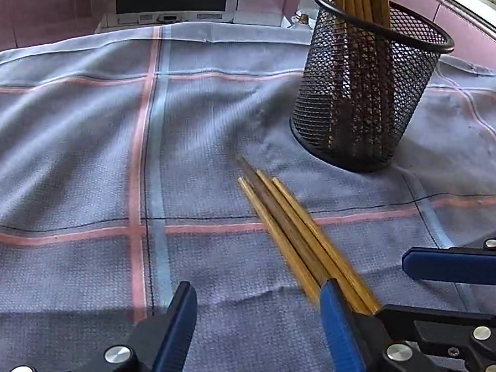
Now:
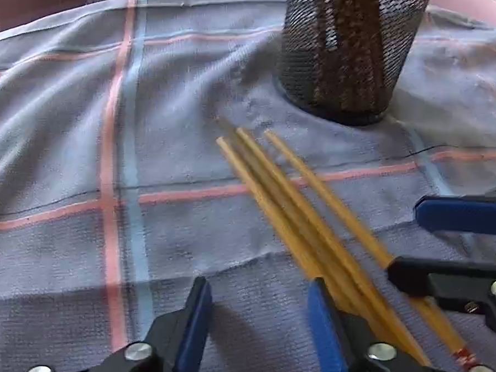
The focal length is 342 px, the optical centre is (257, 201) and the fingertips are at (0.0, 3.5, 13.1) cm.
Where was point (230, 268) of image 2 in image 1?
[246, 299]
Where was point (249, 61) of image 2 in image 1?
[268, 105]
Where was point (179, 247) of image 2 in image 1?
[201, 277]
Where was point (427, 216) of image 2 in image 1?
[414, 267]
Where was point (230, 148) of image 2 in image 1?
[249, 187]
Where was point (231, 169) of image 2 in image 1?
[249, 207]
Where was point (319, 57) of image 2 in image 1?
[334, 107]
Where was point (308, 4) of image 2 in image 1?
[326, 56]
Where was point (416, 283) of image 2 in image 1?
[404, 327]
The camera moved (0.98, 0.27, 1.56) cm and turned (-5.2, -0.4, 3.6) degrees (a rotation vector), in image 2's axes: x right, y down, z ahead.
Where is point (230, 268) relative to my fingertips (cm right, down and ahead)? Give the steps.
Same point in image 1: (246, 299)
Lens distortion: small
Without the rotation = (246, 299) rotated by (5.2, 0.4, -3.6) degrees = (254, 267)
Disparity in x = 254 - 230 = 24 px
Pixels from centre = 254 - 257 = -3 px
Depth = (focal length · move right - pixels from centre · move ahead) / disparity = (342 · 0.98 - (-3) · 1.56) / 24 = (335.16 - (-4.68)) / 24 = 339.84 / 24 = 14.2 cm
Right of the camera = (x - centre x) · depth / focal length = (230 - 257) · 14.2 / 342 = -1.1 cm
Down from the camera = (y - centre y) · depth / focal length = (268 - 201) · 14.2 / 342 = 2.8 cm
Offset = (right, down, depth) - fingertips = (-1.1, 2.8, 14.2) - (0.0, 3.5, 13.1) = (-1.1, -0.7, 1.1) cm
Between the fingers? maybe
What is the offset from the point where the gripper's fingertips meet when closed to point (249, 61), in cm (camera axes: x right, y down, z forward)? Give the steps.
Same point in image 1: (268, 105)
Lens distortion: too large to triangulate
Depth by eye ≈ 21.8 cm
Right of the camera ≈ -0.6 cm
Down from the camera ≈ -9.5 cm
Offset = (right, down, depth) - fingertips = (-0.6, -9.5, 21.8) - (0.0, 3.5, 13.1) = (-0.6, -13.0, 8.7) cm
Between the fingers? no
